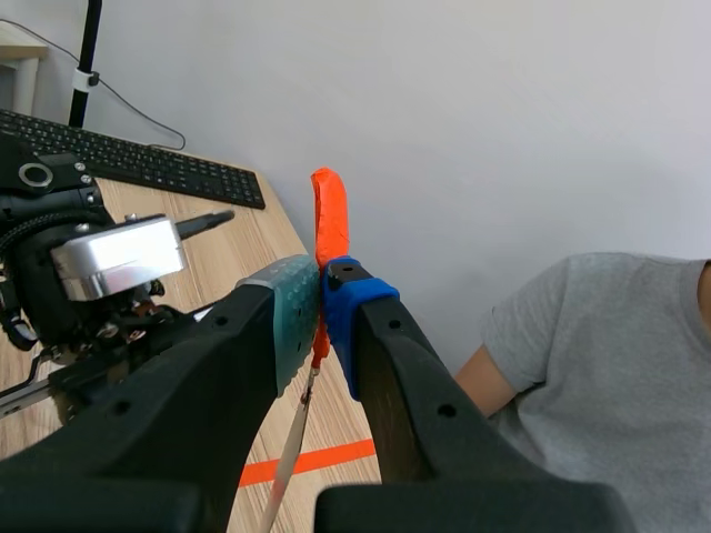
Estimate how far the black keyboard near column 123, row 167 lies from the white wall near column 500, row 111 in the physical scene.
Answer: 0.668m
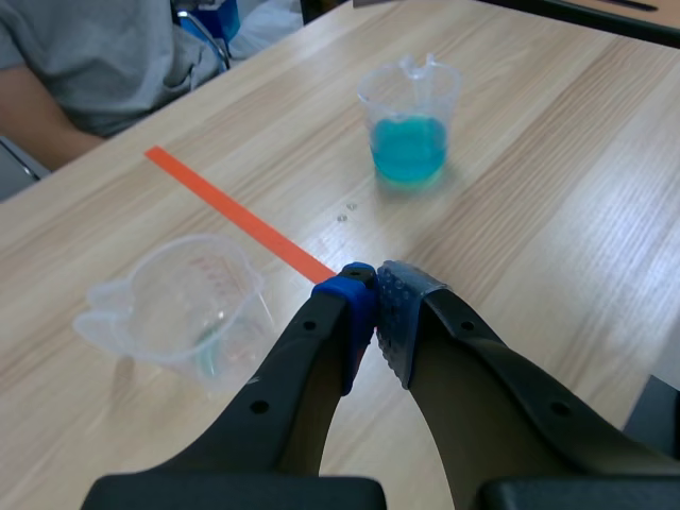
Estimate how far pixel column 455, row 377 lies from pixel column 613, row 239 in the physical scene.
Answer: 0.364m
